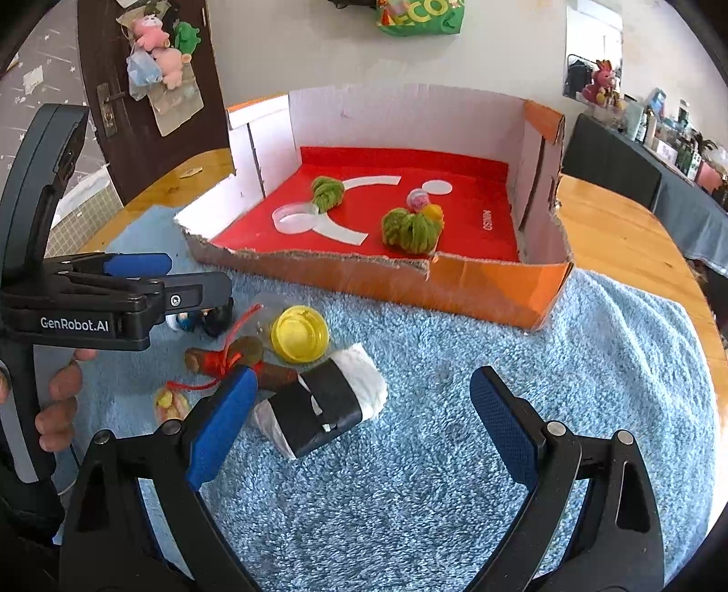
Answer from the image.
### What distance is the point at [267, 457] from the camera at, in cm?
11.4 cm

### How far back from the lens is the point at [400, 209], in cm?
19.3 cm

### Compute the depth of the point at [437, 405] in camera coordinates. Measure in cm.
12.7 cm

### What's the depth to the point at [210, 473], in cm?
6.1 cm

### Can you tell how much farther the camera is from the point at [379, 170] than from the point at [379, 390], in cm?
19.0 cm

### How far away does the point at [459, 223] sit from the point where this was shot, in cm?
22.6 cm

